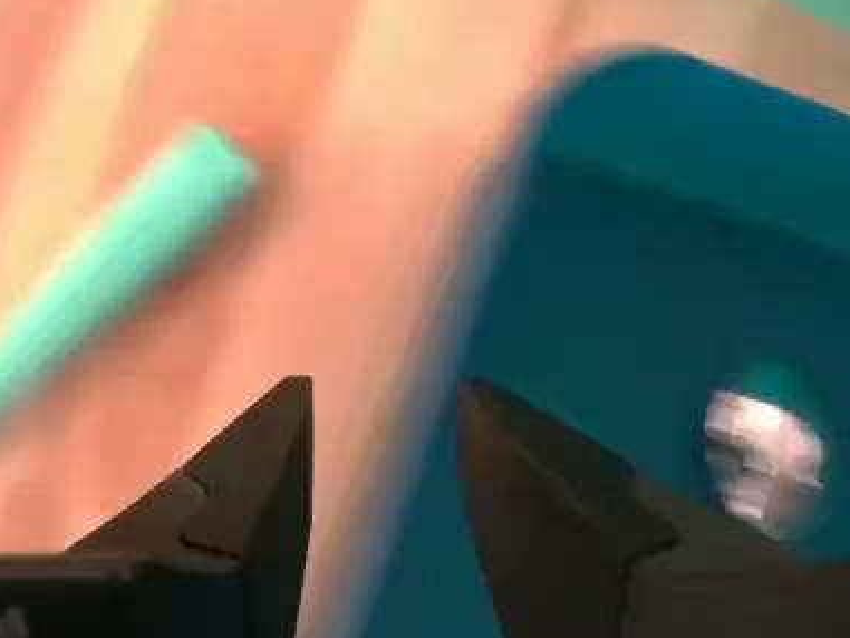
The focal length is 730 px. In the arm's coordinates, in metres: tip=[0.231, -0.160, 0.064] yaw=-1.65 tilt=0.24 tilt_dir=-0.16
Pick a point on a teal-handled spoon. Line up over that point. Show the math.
Teal-handled spoon: at (83, 297)
Spot straight below the gripper: (356, 326)
Offset right in the image ≈ -0.067 m
Offset up in the image ≈ 0.007 m
Image right, in the arm's axes = (cos(yaw), sin(yaw)) = (cos(-1.65), sin(-1.65)) = (-0.079, -0.997)
Image up, in the arm's axes = (-sin(yaw), cos(yaw)) = (0.997, -0.079)
Move = offset right · image right + offset up · image up = -0.067 · (-0.079, -0.997) + 0.007 · (0.997, -0.079) = (0.012, 0.066) m
New position = tip + move = (0.231, -0.160) + (0.012, 0.066) = (0.243, -0.094) m
Distance to move = √(0.012² + 0.066²) = 0.067 m
Already lined up (within 0.02 m)? 0.067 ≥ 0.02, so no
